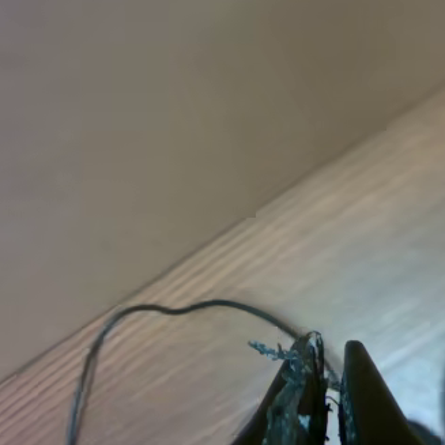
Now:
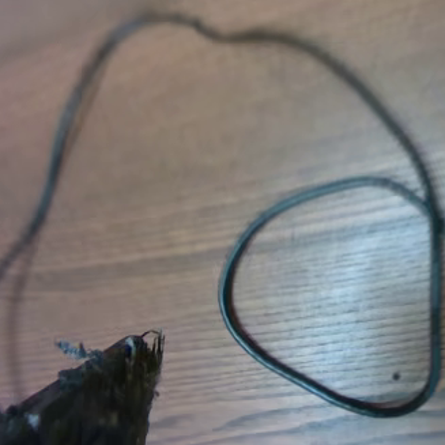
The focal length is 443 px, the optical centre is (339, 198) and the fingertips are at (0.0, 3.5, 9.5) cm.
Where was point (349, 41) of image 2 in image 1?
[262, 290]
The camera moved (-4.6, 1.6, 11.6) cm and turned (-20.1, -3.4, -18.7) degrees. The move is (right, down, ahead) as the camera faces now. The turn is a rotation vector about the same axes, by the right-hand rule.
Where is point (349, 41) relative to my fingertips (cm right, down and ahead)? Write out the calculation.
Same point in image 1: (262, 290)
Lens distortion: small
Without the rotation = (262, 290) rotated by (20.1, 3.4, 18.7) degrees = (289, 110)
Parallax in y = 110 - 41 = 69 px
Pixels from centre = 110 - 198 = -88 px
Depth = (focal length × move down - pixels from centre × move ahead) / parallax = (443 × 1.6 - (-88) × 11.6) / 69 = (708.8 - (-1020.8)) / 69 = 1729.6 / 69 = 25.1 cm
Right of the camera = (x - centre x) × depth / focal length = (349 - 339) × 25.1 / 443 = 0.6 cm
Down from the camera = (y - centre y) × depth / focal length = (41 - 198) × 25.1 / 443 = -8.9 cm
Offset = (right, down, depth) - fingertips = (0.6, -8.9, 25.1) - (0.0, 3.5, 9.5) = (0.6, -12.4, 15.6) cm
Between the fingers? no
